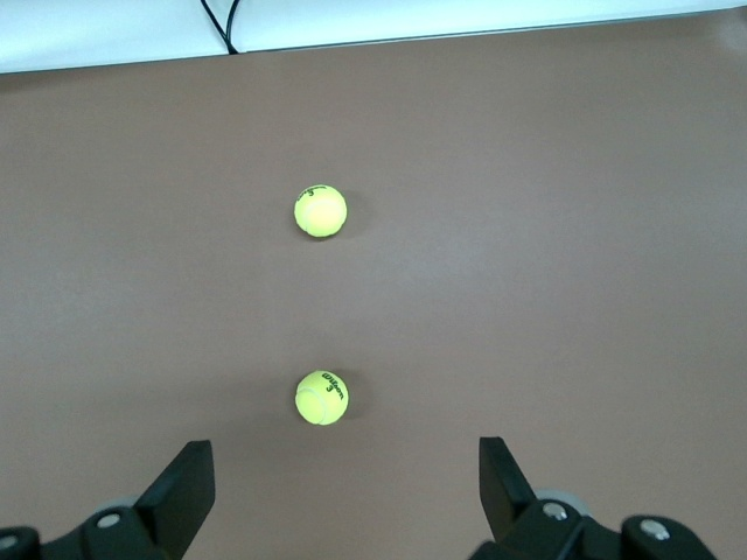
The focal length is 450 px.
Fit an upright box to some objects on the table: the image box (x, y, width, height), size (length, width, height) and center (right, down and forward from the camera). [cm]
yellow tennis ball: [295, 370, 54, 56]; [6.4, 6.4, 6.1]; [-6.6, 15.1, 59.1] cm
yellow tennis ball: [294, 184, 53, 53]; [6.4, 6.1, 6.1]; [-6.8, -8.9, 60.1] cm

